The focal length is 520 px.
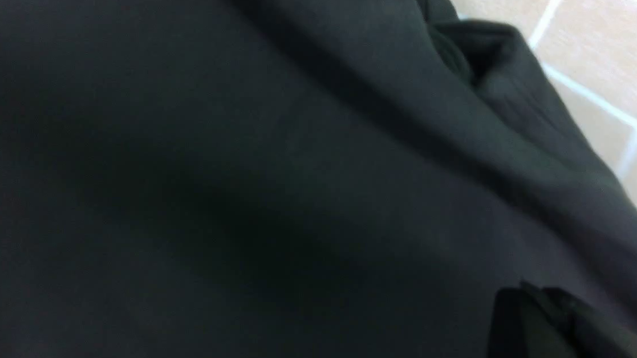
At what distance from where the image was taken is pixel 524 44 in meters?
0.18

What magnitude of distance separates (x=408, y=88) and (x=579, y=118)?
0.209ft

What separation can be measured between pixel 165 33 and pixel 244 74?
2.9cm

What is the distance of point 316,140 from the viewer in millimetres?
178

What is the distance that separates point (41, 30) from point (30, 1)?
0.034 feet

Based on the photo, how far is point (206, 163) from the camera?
176 millimetres

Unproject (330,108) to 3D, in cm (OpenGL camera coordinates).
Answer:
(0.4, 2.4, -17.9)

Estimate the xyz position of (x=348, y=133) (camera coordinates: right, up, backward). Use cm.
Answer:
(1.0, 1.6, -17.9)

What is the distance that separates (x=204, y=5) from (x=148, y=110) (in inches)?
1.57

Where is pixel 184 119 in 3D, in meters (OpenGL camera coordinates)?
(-0.045, 0.020, -0.177)

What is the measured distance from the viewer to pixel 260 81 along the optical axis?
0.18 meters

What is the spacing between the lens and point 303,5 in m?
0.18

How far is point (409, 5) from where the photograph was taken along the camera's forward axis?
0.587 ft

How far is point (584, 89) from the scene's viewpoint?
0.601 ft

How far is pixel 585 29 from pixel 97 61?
170mm

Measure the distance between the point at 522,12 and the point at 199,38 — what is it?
0.373 ft

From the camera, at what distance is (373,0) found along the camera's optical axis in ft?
0.58

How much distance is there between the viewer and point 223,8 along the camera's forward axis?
17.9cm
